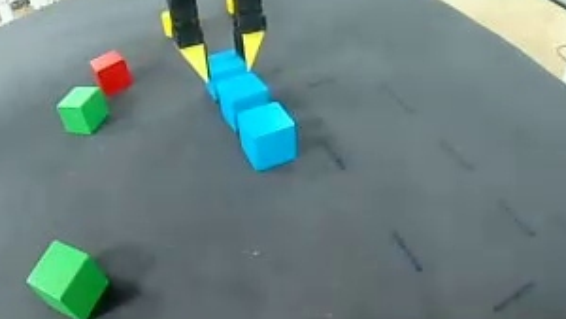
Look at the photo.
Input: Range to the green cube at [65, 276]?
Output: 18.6 cm or so.
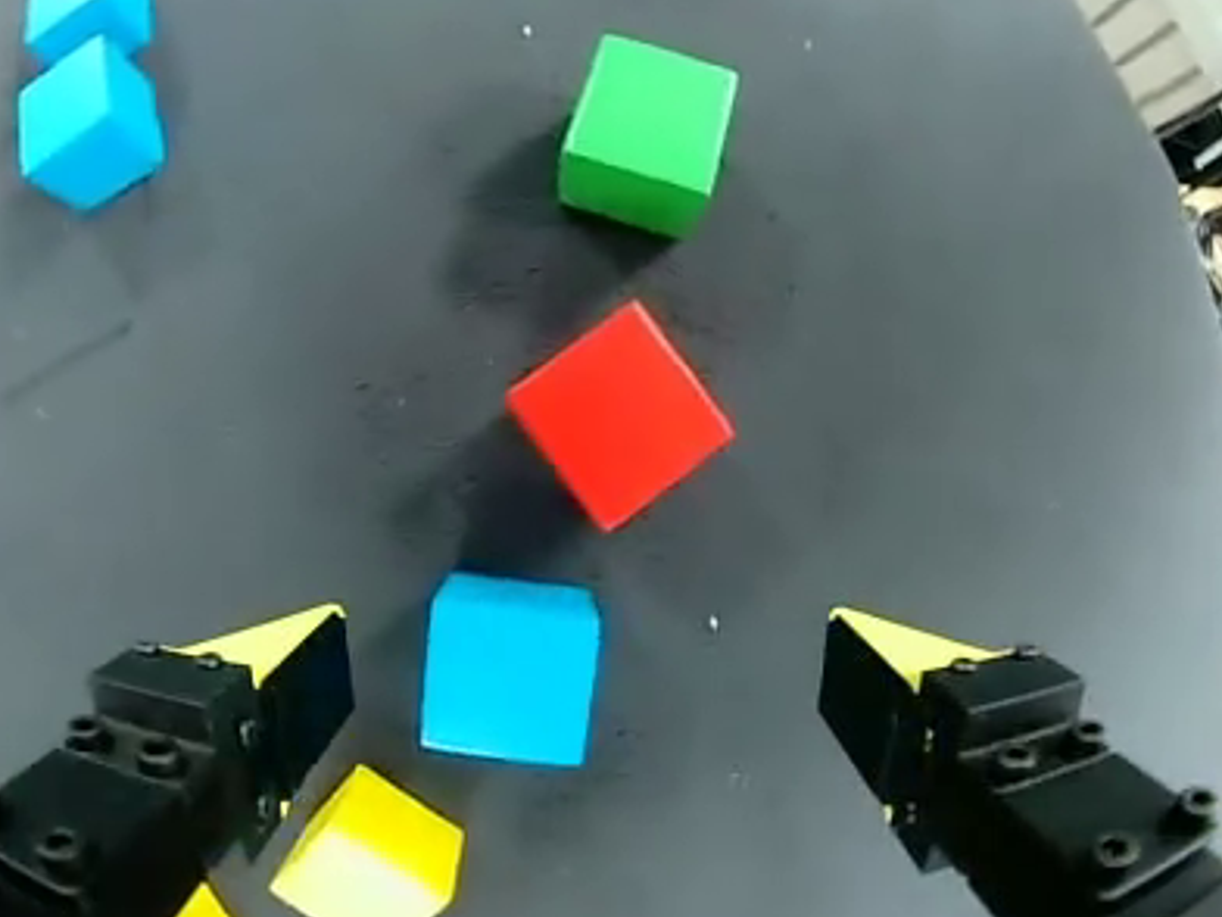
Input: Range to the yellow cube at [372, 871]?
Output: 10.0 cm or so.
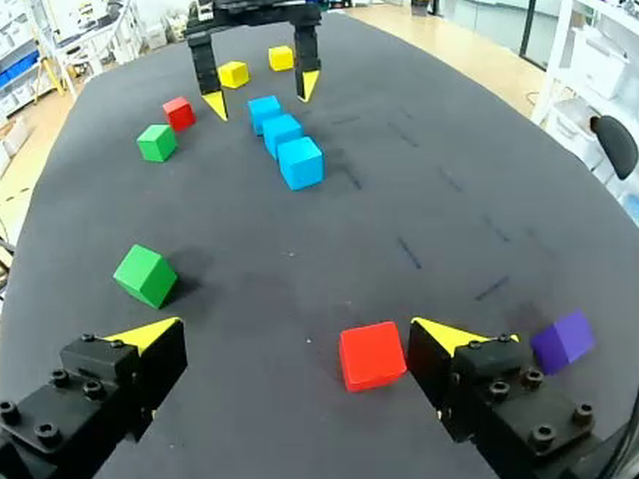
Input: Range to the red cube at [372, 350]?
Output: 14.7 cm or so.
